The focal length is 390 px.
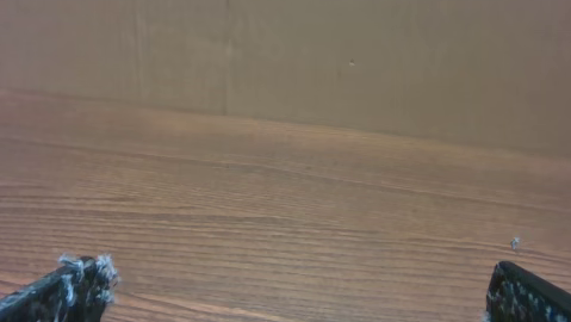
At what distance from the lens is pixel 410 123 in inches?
24.14

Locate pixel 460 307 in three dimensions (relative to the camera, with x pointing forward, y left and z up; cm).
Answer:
(32.8, -14.9, -12.4)

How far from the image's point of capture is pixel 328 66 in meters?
0.59

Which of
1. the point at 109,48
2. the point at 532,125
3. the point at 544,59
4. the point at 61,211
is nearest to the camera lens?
the point at 61,211

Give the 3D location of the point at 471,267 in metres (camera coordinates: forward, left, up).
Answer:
(0.368, -0.179, -0.102)

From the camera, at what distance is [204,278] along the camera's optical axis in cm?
34.0

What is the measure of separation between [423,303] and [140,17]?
1.820 ft

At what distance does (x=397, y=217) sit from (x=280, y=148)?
201 mm

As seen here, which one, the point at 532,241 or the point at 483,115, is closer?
the point at 532,241

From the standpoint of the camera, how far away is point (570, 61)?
53.6 cm

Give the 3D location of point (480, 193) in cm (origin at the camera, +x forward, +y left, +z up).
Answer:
(48.6, -25.0, -4.2)

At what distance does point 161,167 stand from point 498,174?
45.8cm

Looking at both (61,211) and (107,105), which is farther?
(107,105)

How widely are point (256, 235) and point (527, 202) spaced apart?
13.55 inches

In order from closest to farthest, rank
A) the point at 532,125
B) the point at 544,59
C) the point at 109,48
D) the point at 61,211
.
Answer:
1. the point at 61,211
2. the point at 544,59
3. the point at 532,125
4. the point at 109,48

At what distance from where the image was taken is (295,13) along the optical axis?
562mm

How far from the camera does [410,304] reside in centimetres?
32.8

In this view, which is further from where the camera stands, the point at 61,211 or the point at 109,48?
the point at 109,48

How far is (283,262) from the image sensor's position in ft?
1.18

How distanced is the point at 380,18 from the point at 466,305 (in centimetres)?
39.7

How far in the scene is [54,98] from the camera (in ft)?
2.17

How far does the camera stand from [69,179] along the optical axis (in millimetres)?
455

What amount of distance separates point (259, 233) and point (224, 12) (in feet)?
1.16
